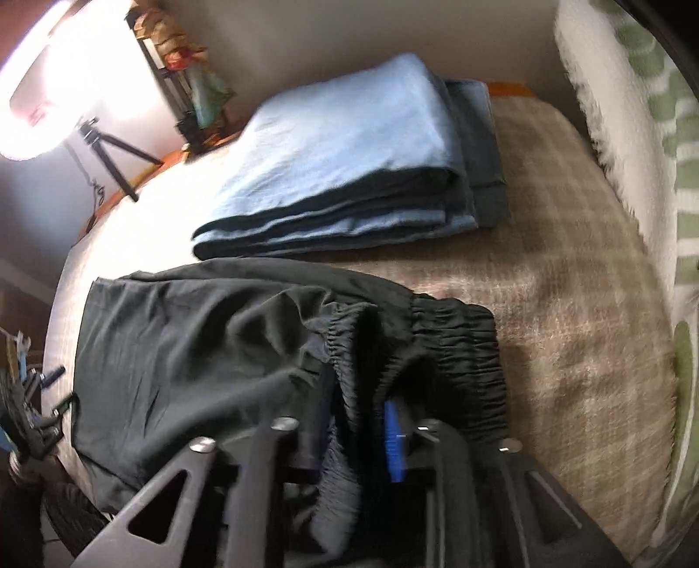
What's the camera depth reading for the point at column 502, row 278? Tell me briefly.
Close to 14.9 centimetres.
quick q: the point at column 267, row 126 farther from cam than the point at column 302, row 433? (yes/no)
yes
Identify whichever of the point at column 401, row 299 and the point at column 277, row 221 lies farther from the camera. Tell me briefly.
The point at column 277, row 221 is more distant.
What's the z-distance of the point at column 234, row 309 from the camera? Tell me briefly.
Maybe 16.7 centimetres.
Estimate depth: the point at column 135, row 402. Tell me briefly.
Its depth is about 16.4 centimetres.
